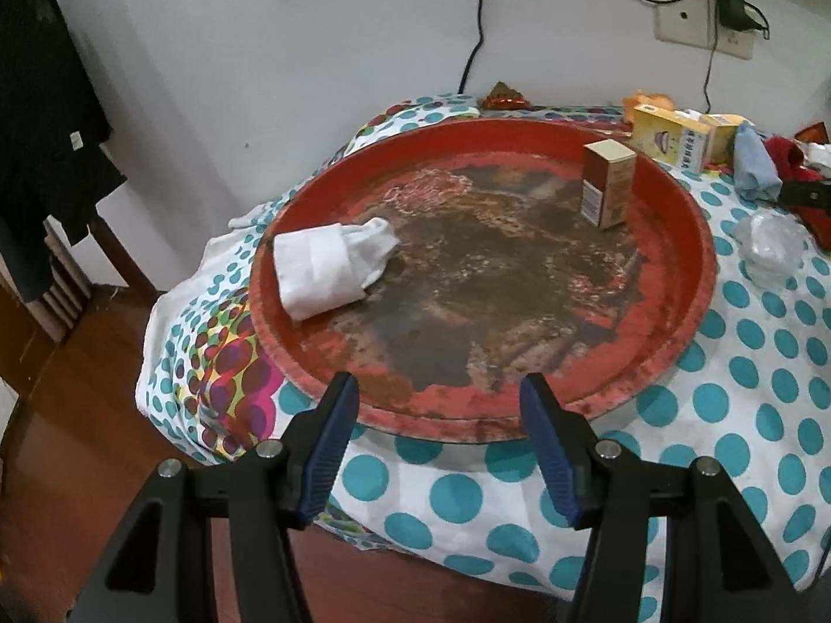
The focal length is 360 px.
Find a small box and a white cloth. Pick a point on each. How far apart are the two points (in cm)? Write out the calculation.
Small box: at (607, 160), depth ≈ 21.2 cm
White cloth: at (326, 268), depth ≈ 21.3 cm
Gap across the image ≈ 19.7 cm
Depth gap = 21.3 - 21.2 = 0.1 cm
Distance = √(gap across the image² + depth gap²) = √(19.7² + 0.1²) = 19.7 cm
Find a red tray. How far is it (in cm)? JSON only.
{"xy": [497, 286], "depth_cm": 23.2}
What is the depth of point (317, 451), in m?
0.076
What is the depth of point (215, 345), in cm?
37.6
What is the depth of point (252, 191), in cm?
72.0
